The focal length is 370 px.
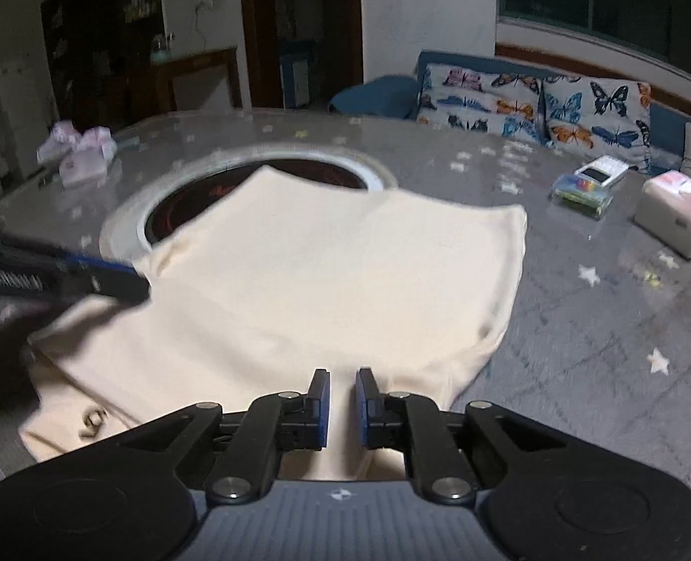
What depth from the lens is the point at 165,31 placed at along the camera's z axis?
2.281m

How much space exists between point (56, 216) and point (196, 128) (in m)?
0.344

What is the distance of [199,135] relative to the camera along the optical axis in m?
0.600

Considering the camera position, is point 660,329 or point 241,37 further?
point 241,37

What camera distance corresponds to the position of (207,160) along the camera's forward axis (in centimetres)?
48.7

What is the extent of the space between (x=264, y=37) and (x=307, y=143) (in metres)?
2.405

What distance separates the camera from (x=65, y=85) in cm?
295.2

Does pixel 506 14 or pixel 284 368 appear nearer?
pixel 284 368

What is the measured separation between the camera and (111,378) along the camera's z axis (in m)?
0.176

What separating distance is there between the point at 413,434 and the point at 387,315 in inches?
5.88

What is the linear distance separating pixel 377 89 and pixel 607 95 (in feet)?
3.884

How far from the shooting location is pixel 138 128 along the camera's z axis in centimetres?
73.8

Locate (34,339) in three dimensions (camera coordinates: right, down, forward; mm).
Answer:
(-218, 40, 193)

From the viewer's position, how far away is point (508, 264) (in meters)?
0.253

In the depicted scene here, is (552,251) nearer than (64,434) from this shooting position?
No

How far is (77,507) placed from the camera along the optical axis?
40 mm

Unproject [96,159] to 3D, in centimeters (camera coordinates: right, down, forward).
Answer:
(-39.5, -19.5, 47.6)
